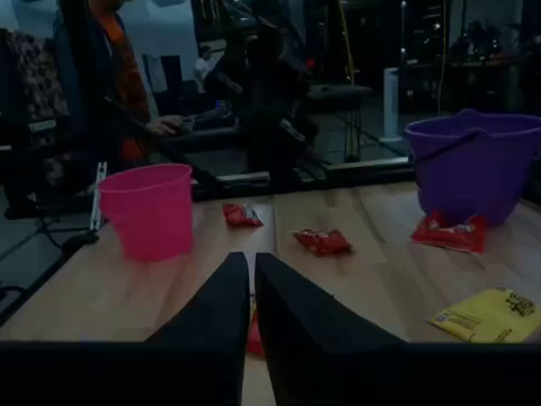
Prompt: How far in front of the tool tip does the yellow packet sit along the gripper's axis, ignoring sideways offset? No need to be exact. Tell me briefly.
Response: Close to 0.16 m.

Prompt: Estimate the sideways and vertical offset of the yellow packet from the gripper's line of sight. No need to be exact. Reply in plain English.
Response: 0.23 m right and 0.15 m down in the gripper's own frame.

